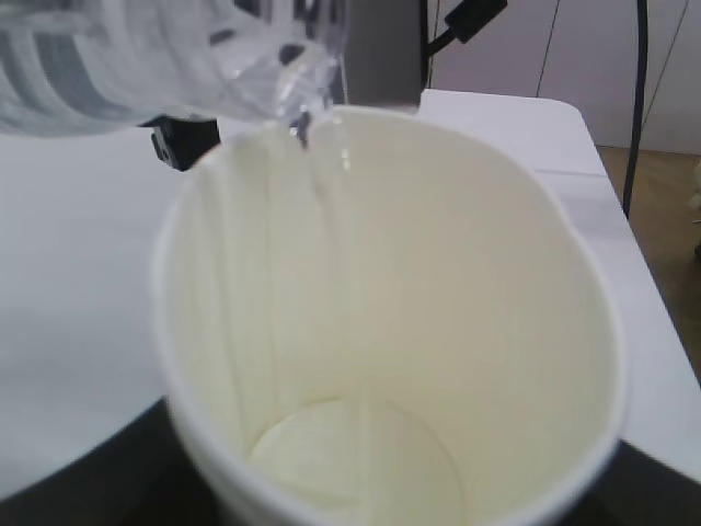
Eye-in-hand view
<question>Which of the point at [116, 388] or the point at [145, 242] is the shorter distance from the camera?</question>
<answer>The point at [116, 388].</answer>
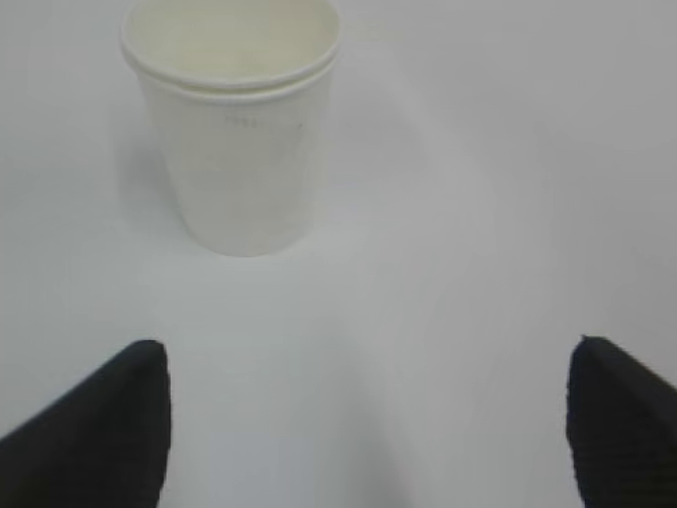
<question>Which of the point at [216, 236] or the point at [606, 486] is the shorter distance from the camera?</question>
<answer>The point at [606, 486].</answer>
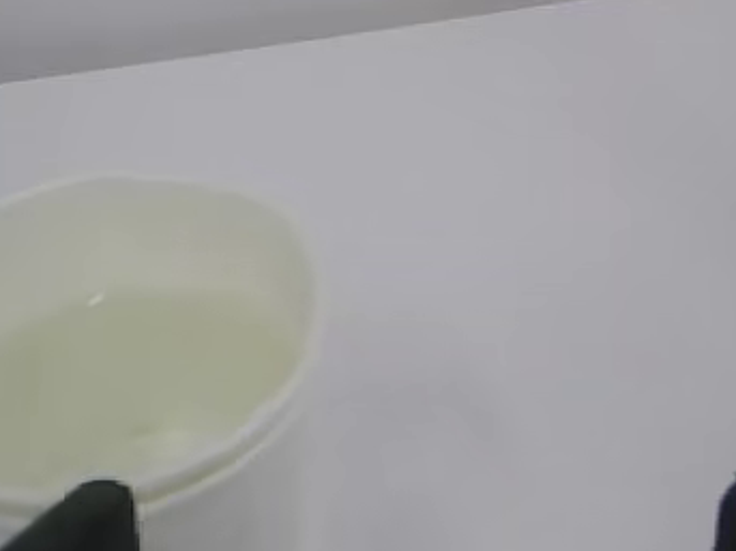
<question>Which of the point at [481, 528] or the point at [365, 376] is the shorter distance from the camera?</question>
<answer>The point at [481, 528].</answer>
